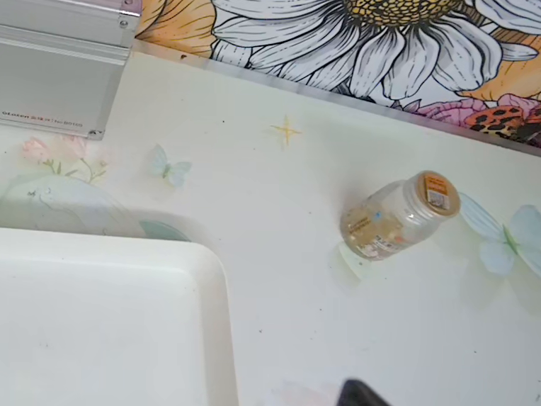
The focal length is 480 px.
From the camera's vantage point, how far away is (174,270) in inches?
16.20

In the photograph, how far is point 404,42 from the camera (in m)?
0.555

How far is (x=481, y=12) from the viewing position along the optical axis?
0.528 meters

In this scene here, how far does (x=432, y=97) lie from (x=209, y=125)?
278 mm

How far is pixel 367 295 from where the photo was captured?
1.629 ft

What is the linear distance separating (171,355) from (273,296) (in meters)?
0.108

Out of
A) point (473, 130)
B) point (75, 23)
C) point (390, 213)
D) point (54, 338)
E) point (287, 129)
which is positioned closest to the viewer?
point (75, 23)

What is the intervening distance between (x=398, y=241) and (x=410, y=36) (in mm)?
208

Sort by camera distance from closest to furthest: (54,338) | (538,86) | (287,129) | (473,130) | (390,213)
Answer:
(54,338)
(390,213)
(287,129)
(538,86)
(473,130)

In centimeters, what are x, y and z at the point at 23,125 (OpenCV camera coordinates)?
(-22.0, -6.4, 38.9)

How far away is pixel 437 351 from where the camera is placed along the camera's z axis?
504 mm

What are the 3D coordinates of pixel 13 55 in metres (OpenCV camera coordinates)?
(-0.189, -0.103, 0.314)

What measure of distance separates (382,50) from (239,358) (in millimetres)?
340

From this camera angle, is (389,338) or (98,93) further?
(389,338)

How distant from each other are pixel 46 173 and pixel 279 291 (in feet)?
0.747

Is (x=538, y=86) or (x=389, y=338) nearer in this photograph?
(x=389, y=338)

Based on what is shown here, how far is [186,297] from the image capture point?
0.409 meters

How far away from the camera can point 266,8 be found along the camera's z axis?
0.502m

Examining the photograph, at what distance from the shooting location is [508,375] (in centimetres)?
52.8

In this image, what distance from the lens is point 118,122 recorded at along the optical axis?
44.5 centimetres

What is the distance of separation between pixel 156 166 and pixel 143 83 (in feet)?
0.300

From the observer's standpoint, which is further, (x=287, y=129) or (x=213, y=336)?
(x=287, y=129)

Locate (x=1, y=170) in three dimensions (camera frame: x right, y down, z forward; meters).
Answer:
(-0.231, -0.024, 0.371)
